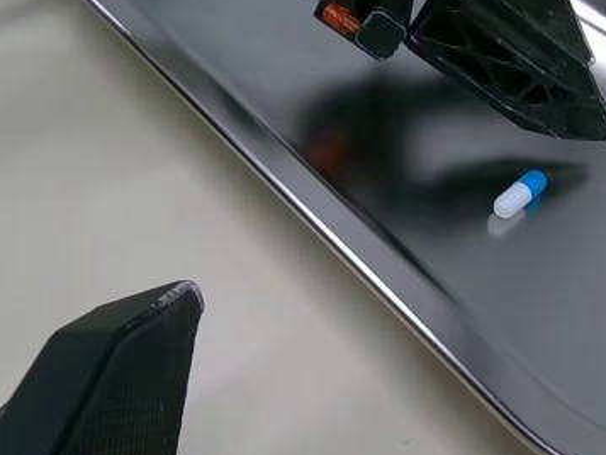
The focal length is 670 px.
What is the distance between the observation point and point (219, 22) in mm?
261

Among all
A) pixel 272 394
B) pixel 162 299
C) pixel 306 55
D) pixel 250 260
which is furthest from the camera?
pixel 306 55

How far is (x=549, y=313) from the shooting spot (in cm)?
16.9

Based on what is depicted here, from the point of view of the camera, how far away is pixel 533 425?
0.125m

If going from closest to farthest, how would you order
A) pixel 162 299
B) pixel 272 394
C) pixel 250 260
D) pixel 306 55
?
pixel 162 299 < pixel 272 394 < pixel 250 260 < pixel 306 55

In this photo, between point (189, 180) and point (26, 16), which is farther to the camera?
point (26, 16)

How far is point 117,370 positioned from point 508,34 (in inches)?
6.20

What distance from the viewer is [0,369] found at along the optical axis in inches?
6.14

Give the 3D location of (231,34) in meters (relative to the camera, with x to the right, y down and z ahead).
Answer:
(-0.026, -0.071, 0.256)

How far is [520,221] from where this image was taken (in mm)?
193

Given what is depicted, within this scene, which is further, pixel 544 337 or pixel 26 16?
pixel 26 16

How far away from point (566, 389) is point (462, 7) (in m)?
0.108

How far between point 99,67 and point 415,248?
0.131m

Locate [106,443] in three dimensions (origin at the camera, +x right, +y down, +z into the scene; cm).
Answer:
(-2.0, 2.2, 6.9)

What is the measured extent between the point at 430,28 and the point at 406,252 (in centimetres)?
6.7

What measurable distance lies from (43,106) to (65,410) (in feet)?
0.587

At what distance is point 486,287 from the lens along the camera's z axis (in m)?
0.175

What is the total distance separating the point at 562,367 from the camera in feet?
0.516

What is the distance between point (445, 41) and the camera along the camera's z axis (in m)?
0.197

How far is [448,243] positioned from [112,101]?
4.72 inches

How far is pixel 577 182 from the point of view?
20.5 cm

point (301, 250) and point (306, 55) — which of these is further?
point (306, 55)

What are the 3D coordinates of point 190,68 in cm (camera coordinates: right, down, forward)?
(-3.3, -4.7, 20.6)
